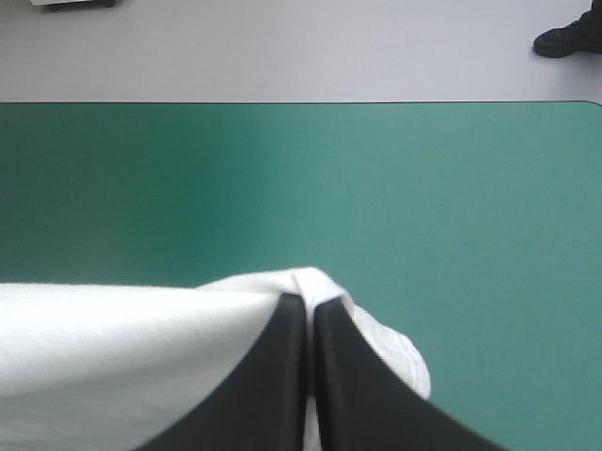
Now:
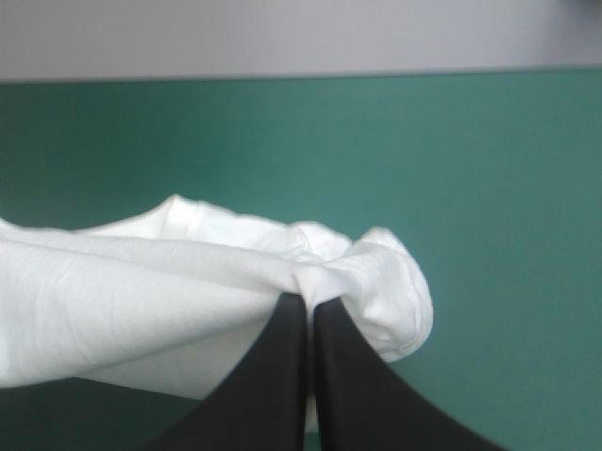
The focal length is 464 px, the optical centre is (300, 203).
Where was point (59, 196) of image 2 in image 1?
[186, 171]
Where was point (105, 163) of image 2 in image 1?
[213, 153]
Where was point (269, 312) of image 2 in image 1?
moved
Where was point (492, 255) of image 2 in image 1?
[447, 209]
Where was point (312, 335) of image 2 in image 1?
on the gripper
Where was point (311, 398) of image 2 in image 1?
on the gripper
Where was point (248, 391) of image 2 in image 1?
on the gripper
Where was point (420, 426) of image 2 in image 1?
on the gripper
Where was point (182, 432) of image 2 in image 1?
on the gripper
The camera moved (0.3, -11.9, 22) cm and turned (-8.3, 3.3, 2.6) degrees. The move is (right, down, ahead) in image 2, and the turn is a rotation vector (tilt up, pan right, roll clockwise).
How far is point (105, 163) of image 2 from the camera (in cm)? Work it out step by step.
In image 1: (213, 153)
Lens distortion: small
With the camera's turn undone = (213, 153) rotated by (8.3, -3.3, -2.6) degrees = (178, 87)
Disparity in y = 87 - 163 = -76 px
Pixels from centre = 87 - 203 = -116 px
Depth = (focal length · move down - pixels from centre · move ahead) / disparity = (464 · (-11.9) - (-116) · 22) / (-76) = (-5521.6 - (-2552)) / (-76) = -2969.6 / (-76) = 39.1 cm
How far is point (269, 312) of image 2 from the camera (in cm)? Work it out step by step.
In image 1: it moved, so can't triangulate
Depth by eye ≈ 13.3 cm
